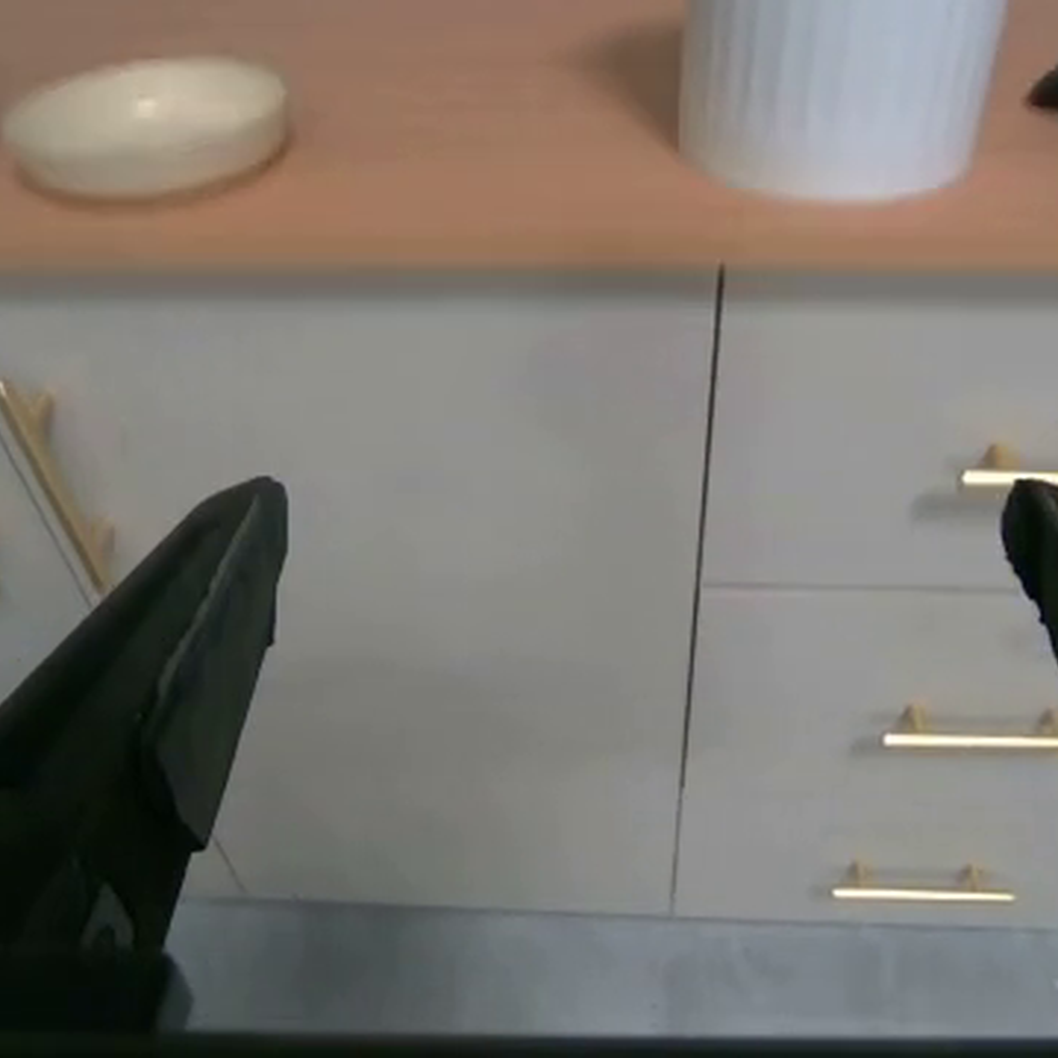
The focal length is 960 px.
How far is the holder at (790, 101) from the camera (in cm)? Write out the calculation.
Actual size ~ 13.3 cm
Endpoints: (680, 101), (983, 101)
Size in the image = 983 - 680 = 303 px
Depth = focal length * actual size / size in the image = 960 * 13.3 / 303 = 42.1 cm
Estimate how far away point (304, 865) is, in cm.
93.9
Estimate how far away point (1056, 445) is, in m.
0.50
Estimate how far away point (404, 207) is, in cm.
42.8
